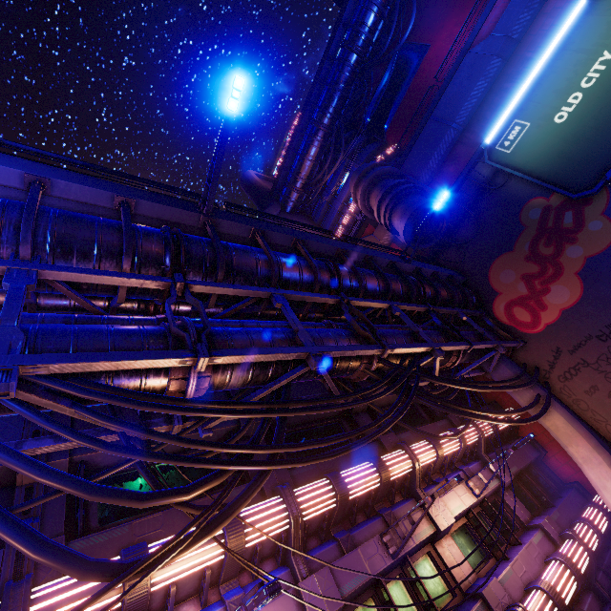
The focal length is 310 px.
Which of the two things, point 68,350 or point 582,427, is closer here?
point 68,350

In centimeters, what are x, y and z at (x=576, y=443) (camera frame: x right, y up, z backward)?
(1047, -533, -1181)

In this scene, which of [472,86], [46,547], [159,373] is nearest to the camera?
[46,547]

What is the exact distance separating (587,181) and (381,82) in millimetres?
32887

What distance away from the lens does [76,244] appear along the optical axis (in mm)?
5824

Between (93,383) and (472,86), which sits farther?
(472,86)

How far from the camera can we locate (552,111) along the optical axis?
46.3 ft

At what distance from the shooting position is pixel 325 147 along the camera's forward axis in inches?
1551

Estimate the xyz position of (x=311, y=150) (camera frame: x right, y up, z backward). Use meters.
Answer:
(0.78, 19.55, -38.50)

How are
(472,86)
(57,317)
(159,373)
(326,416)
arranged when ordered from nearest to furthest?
(159,373) < (57,317) < (326,416) < (472,86)

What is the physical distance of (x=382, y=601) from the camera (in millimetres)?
7637

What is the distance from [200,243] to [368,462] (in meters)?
8.23

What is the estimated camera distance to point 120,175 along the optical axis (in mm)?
8305

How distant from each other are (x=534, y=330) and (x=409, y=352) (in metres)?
9.09

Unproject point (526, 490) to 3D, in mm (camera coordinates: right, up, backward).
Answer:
(9857, -8239, -13625)

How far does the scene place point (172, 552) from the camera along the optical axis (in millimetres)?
3697

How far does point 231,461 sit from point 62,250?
4.92m

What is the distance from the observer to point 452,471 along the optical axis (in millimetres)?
12273

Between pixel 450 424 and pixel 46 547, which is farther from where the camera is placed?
pixel 450 424

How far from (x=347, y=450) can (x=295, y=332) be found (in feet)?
9.50

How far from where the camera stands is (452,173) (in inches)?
808

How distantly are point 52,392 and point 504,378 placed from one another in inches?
639

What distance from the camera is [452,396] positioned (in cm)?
1077
